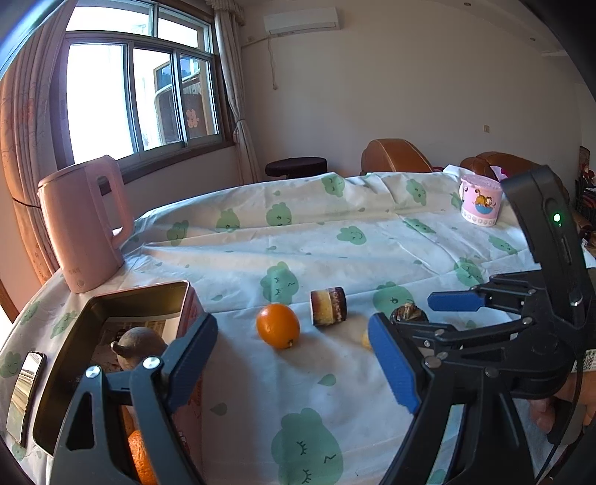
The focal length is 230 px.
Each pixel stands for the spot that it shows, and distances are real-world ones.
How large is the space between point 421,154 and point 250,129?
1.849m

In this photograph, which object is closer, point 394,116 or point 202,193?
point 202,193

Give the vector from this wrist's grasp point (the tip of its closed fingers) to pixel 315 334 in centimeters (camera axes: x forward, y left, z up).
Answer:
(6.2, -2.2, -3.5)

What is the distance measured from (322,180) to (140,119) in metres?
1.420

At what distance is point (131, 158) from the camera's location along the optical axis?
1.032 meters

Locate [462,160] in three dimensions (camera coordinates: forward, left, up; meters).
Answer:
(1.876, -1.936, 1.068)

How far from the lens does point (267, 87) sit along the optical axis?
1.993 metres

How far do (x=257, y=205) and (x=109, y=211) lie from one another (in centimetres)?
104.1

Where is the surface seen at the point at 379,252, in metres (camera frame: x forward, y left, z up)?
(0.289, -0.117, 0.004)

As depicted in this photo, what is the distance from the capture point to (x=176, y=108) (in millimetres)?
1360

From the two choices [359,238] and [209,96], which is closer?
[359,238]

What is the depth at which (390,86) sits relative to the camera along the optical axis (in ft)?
5.691

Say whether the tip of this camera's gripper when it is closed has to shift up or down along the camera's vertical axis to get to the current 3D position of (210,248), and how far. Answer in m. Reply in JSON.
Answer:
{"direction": "up", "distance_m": 0.045}

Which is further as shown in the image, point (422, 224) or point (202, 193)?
point (202, 193)

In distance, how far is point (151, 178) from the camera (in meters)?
1.182

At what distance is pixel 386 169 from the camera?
1.272 m

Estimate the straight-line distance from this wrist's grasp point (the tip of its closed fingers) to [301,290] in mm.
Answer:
116

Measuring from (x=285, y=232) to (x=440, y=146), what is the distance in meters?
2.566

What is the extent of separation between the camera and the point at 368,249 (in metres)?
0.300

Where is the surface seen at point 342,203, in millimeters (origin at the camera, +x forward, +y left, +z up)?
(396, -92, 93)

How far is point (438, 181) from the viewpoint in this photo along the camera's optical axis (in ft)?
1.372

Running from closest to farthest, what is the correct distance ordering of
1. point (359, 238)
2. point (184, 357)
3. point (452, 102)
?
point (184, 357) → point (359, 238) → point (452, 102)

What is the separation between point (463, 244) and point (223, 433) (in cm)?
38.3

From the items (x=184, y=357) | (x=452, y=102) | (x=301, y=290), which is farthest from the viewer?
(x=452, y=102)

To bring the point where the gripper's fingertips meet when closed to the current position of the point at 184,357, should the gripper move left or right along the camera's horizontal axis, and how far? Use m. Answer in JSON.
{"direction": "left", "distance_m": 0.043}

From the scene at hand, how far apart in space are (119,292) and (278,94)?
100.17 inches

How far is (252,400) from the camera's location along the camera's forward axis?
0.142 m
